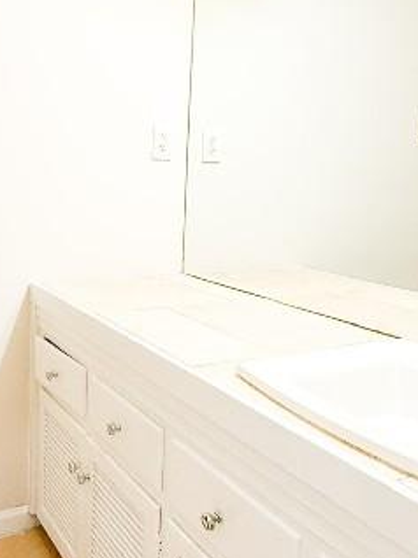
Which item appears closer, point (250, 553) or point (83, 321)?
point (250, 553)

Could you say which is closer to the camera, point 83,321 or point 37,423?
point 83,321

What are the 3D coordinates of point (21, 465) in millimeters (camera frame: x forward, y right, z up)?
(1908, -622, -608)

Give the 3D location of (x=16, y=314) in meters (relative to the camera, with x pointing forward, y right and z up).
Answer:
(1.81, -0.62, -0.11)

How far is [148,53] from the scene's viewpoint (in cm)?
190

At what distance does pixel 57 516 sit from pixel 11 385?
413 millimetres

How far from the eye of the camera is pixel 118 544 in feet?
4.54

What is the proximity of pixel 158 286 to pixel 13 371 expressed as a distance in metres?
0.54

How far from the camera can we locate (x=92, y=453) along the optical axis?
1496 millimetres

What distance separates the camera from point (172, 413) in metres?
1.17

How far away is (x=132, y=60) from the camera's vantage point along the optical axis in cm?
188

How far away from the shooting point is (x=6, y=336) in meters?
1.80

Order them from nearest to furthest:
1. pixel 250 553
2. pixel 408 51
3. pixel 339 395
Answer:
pixel 250 553 < pixel 339 395 < pixel 408 51

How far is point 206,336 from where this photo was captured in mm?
1362

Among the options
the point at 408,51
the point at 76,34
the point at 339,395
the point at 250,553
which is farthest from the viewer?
the point at 76,34

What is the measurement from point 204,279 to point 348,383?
963 mm

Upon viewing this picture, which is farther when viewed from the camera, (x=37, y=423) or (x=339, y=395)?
(x=37, y=423)

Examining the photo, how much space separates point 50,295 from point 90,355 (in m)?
0.29

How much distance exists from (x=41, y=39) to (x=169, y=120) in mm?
514

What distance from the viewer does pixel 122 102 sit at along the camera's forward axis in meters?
1.88

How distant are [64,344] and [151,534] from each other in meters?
0.58

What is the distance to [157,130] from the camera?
198 cm

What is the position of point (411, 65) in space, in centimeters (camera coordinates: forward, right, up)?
(145, 46, 51)
